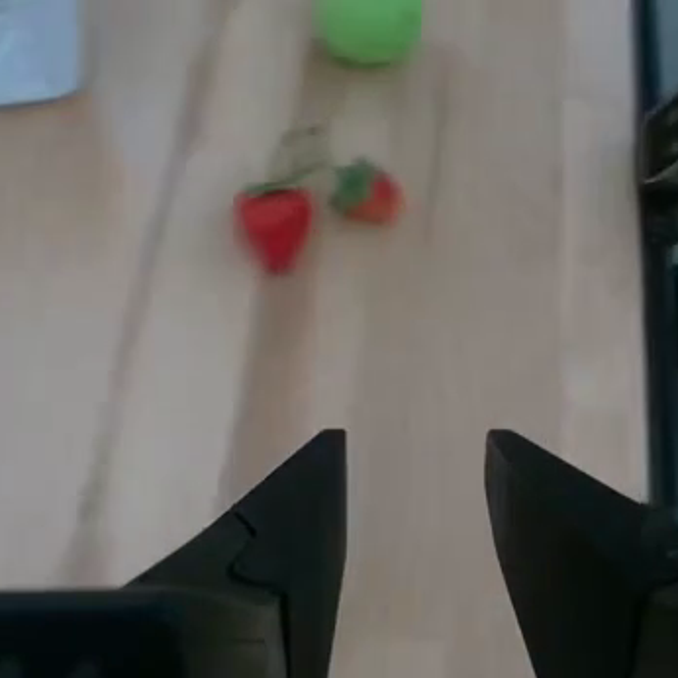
The estimated depth of the red strawberry at (x=273, y=206) from the camera is 24.7 cm.
From the viewpoint of this photo, the green ball is 28.5 cm away.
For the red strawberry at (x=273, y=206), the width is 2.6 cm.
